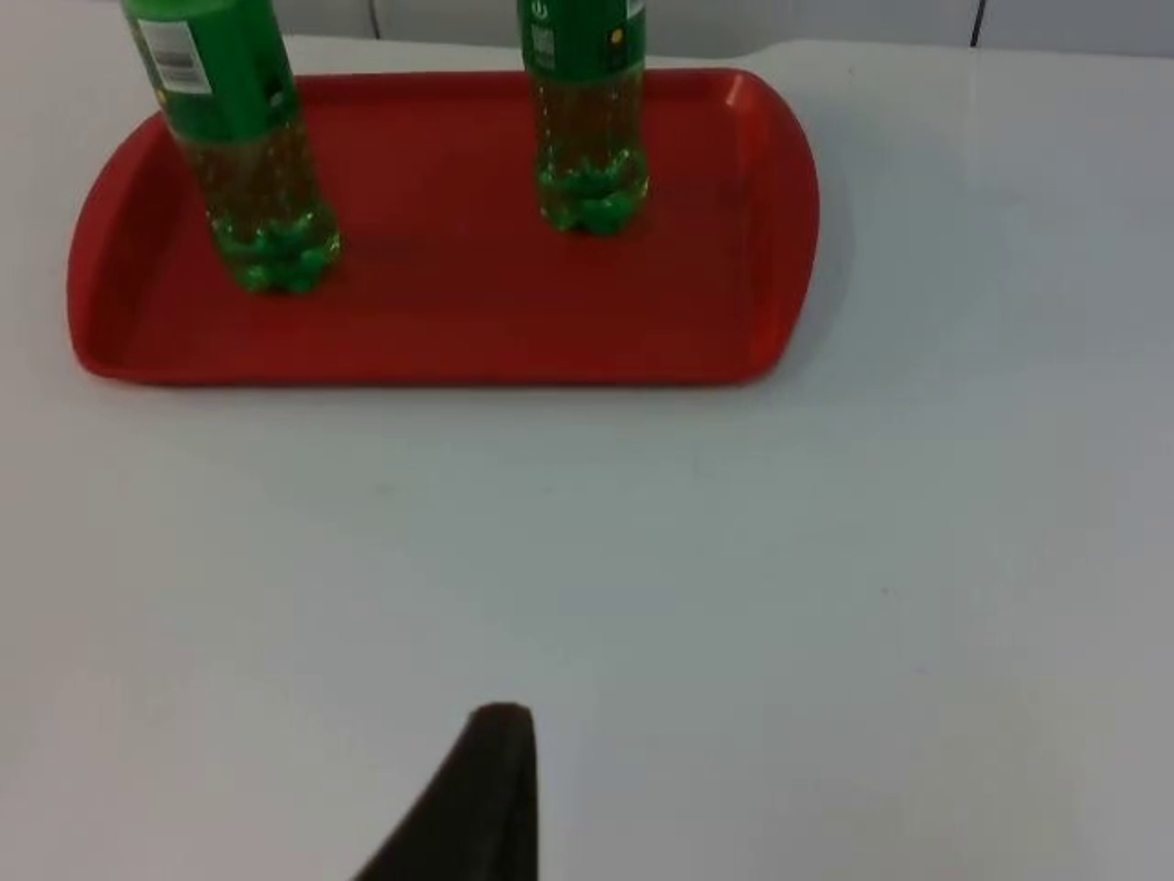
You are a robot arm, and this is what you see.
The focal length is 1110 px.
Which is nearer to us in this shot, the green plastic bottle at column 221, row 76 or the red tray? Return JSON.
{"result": "green plastic bottle"}
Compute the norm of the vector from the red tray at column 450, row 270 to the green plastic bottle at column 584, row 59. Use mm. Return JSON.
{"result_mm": 130}
